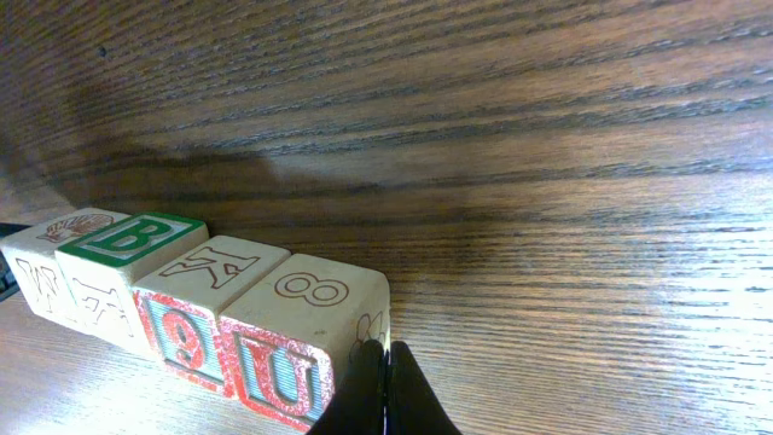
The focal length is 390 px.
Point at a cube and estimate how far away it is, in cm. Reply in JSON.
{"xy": [186, 291], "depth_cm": 9.6}
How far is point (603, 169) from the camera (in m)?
0.074
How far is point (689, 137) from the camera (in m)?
0.067
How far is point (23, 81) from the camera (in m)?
0.135
